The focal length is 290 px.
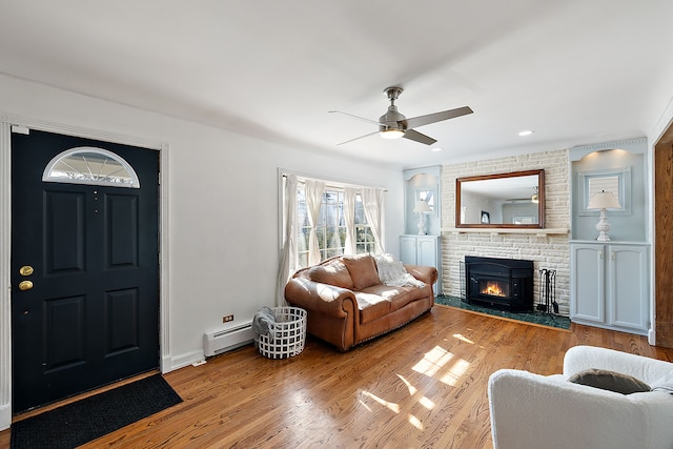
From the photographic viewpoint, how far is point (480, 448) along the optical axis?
180 cm

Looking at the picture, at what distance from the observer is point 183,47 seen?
180 centimetres

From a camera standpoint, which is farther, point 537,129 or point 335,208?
point 335,208

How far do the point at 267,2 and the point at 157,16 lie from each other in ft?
1.99

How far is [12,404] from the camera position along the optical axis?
207 cm

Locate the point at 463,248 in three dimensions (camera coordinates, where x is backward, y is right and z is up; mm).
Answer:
(-5141, 2217, -423)

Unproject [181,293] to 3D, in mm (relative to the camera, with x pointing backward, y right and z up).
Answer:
(-2879, -1520, -680)

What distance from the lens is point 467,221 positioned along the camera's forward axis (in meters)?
5.05

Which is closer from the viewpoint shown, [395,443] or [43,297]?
[395,443]

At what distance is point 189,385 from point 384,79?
297 cm

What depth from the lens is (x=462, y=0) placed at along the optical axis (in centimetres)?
143

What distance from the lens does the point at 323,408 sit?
7.23 feet

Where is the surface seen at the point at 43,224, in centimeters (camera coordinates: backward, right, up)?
(-223, -222, 0)

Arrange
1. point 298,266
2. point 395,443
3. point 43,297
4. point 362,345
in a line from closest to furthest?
point 395,443, point 43,297, point 362,345, point 298,266

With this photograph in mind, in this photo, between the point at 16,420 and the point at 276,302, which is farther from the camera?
the point at 276,302

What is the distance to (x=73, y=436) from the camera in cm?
191

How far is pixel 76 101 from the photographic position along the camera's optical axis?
234cm

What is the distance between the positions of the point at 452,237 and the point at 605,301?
7.10ft

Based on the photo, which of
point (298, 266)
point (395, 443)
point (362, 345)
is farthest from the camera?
point (298, 266)

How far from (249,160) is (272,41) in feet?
5.97

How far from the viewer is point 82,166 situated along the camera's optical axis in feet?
7.88

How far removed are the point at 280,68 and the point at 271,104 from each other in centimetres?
62

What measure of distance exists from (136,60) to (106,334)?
2.19 meters
